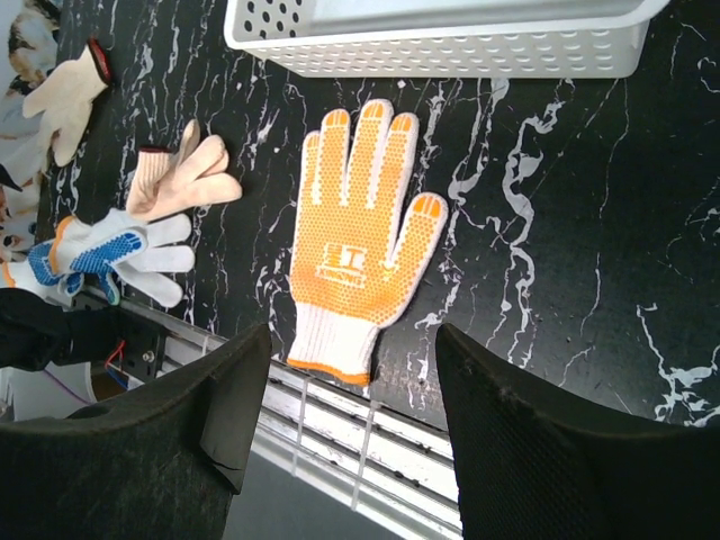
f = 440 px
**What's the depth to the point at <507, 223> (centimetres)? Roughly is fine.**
approximately 31 cm

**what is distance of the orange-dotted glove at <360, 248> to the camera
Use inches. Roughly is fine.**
approximately 14 in

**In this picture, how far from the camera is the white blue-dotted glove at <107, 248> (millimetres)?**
approximately 514 mm

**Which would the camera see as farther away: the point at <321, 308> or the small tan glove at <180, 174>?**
the small tan glove at <180, 174>

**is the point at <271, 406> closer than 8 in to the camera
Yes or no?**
no

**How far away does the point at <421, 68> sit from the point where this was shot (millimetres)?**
approximately 319 mm

